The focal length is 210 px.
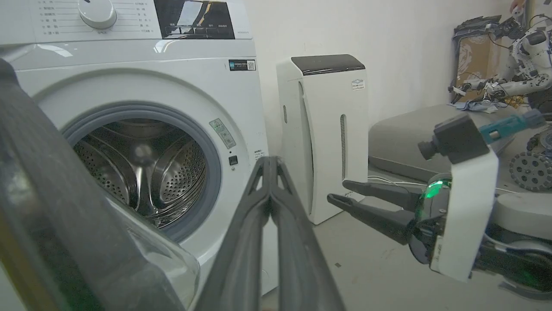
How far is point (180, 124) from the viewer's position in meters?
0.449

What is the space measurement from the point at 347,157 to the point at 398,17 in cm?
107.8

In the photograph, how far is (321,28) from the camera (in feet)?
3.702

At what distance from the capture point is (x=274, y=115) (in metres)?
1.122

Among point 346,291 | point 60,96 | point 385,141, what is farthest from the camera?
point 385,141

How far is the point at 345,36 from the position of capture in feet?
3.933

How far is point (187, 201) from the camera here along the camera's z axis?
52.1cm

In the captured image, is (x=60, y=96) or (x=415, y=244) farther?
(x=60, y=96)

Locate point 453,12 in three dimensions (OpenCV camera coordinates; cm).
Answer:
(140.8, -109.1, 154.9)

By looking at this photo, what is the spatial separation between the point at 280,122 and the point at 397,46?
3.260ft

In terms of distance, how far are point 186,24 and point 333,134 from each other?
2.143 feet

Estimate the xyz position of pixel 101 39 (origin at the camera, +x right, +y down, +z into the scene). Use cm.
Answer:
(-29.7, -19.2, 34.6)

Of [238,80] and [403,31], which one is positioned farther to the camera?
[403,31]

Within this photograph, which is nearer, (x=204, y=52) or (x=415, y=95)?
(x=204, y=52)

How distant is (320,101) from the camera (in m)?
0.809

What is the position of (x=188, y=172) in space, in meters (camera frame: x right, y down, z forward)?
(-0.212, 0.054, 0.523)

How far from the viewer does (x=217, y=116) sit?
0.488m

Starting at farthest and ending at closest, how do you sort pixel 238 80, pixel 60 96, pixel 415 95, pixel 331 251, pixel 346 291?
pixel 415 95 > pixel 331 251 > pixel 346 291 > pixel 238 80 > pixel 60 96

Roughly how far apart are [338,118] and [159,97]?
0.676 m

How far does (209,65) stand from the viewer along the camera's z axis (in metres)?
0.444

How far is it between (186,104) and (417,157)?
1085mm

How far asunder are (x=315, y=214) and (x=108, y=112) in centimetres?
83.9

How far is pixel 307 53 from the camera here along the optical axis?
1129 mm
